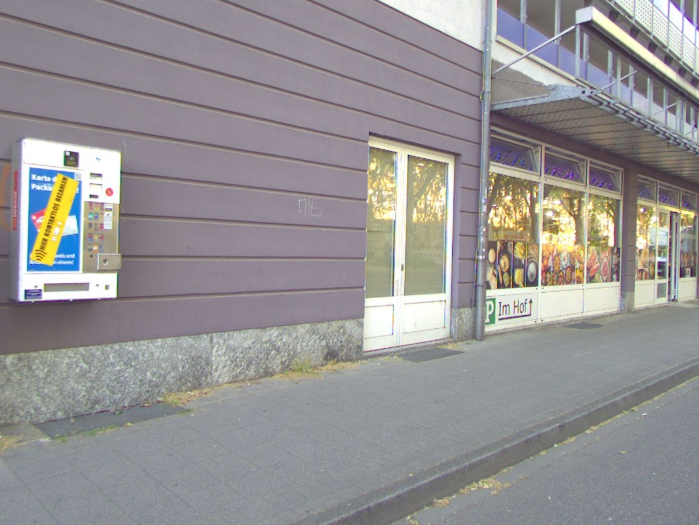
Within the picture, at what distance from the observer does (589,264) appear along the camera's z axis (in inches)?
459

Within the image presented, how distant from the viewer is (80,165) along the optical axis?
12.6ft

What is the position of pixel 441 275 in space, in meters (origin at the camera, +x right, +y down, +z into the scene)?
(1.22, 0.16, 8.01)

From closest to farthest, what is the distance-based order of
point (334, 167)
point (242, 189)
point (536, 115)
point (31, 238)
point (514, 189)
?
point (31, 238) → point (242, 189) → point (334, 167) → point (536, 115) → point (514, 189)

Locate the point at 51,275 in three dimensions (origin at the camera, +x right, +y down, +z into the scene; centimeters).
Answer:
(-198, 8, 376)

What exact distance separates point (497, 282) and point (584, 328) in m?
2.05

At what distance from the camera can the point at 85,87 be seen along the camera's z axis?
13.5 ft

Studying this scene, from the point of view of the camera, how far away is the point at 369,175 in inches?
266

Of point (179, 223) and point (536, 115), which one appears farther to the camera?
point (536, 115)

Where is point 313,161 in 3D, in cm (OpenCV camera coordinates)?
(-37, -99, 593)

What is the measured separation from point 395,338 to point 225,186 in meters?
3.09

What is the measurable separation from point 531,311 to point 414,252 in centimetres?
330

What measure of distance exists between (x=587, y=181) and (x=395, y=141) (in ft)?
19.6

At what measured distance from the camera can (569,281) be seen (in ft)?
35.9

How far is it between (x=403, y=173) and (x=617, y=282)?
7579 millimetres

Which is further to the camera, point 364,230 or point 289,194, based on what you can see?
point 364,230

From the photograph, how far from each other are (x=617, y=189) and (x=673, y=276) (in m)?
4.46

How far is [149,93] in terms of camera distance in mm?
4542

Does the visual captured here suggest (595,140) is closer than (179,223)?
No

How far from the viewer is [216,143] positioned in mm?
5021

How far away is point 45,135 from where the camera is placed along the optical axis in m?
3.92

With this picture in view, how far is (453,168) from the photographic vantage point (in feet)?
26.5

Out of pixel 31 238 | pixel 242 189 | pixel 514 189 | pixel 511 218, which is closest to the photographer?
pixel 31 238
